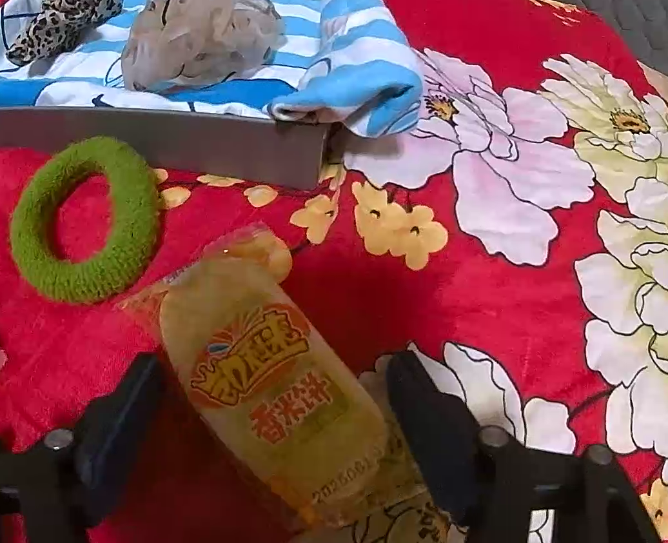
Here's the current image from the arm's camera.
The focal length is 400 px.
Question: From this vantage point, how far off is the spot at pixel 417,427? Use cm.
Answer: Around 9.1 cm.

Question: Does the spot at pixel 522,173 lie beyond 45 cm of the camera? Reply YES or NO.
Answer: NO.

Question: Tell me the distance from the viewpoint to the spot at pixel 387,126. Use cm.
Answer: Around 13.4 cm.

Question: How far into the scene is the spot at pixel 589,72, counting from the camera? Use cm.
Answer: Around 23.7 cm.

